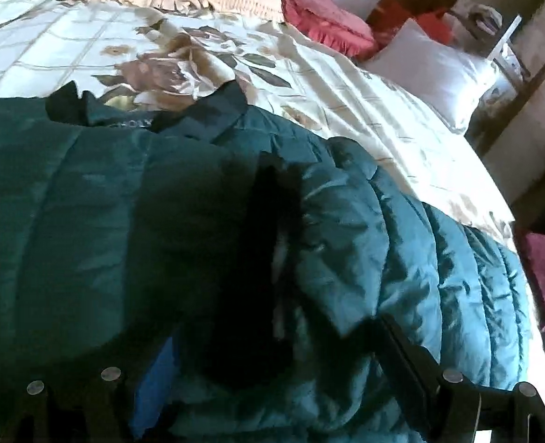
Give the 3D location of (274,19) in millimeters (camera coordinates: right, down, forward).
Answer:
(2, -590, 690)

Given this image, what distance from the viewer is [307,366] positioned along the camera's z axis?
102 millimetres

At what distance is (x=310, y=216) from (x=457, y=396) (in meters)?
0.086

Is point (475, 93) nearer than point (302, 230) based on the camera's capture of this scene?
No

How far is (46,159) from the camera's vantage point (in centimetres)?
11.2

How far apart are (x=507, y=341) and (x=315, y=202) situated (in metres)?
0.161

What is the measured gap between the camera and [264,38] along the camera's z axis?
0.466 metres

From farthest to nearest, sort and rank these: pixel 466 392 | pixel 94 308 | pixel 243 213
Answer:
pixel 243 213 > pixel 94 308 > pixel 466 392

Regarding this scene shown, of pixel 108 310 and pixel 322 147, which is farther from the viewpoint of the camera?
pixel 322 147

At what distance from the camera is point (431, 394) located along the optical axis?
2.34 inches

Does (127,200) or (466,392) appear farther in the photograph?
(127,200)

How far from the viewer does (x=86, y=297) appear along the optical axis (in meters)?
0.092

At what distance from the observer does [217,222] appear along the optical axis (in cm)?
13.3

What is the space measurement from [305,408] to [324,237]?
7.2 centimetres

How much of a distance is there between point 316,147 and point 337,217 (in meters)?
0.130

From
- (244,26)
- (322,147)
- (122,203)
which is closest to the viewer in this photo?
(122,203)

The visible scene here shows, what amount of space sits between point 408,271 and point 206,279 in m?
0.092

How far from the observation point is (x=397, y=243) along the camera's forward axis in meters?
0.125

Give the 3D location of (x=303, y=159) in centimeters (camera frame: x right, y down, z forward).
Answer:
(2.3, -4.8, 21.9)

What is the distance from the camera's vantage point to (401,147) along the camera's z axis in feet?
1.276

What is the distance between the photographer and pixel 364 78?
49.4cm

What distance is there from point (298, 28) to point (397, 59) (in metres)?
0.322

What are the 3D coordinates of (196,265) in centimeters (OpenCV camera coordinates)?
(-3.3, 1.9, 12.0)
